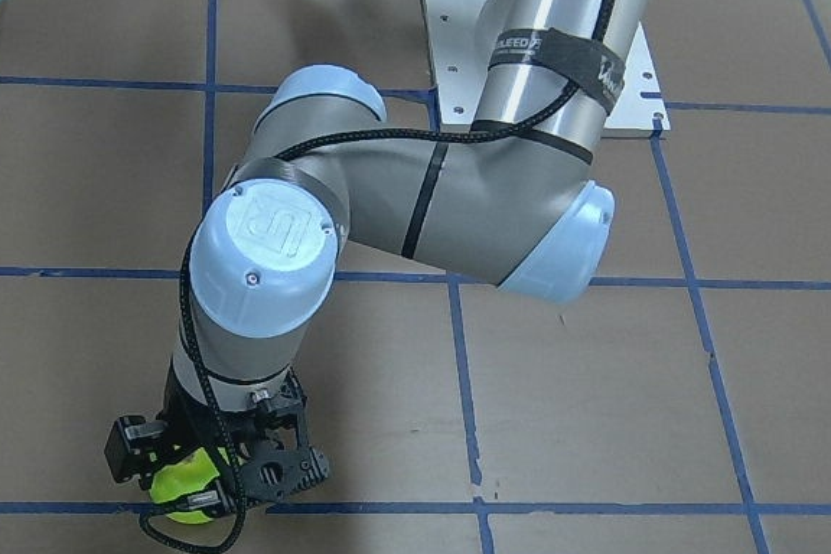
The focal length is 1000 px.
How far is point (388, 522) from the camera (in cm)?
85.9
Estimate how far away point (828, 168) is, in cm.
108.3
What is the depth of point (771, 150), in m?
1.088
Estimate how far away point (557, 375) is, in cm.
93.5
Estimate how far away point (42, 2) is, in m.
1.148
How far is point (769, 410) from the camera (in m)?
0.923
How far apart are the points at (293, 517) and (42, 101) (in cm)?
53.4
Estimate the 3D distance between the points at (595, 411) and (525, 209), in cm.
38.9
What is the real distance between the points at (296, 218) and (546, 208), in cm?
15.1
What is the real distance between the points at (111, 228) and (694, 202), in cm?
59.8
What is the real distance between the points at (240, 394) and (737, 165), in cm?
71.8
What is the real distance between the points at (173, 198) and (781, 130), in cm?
66.4
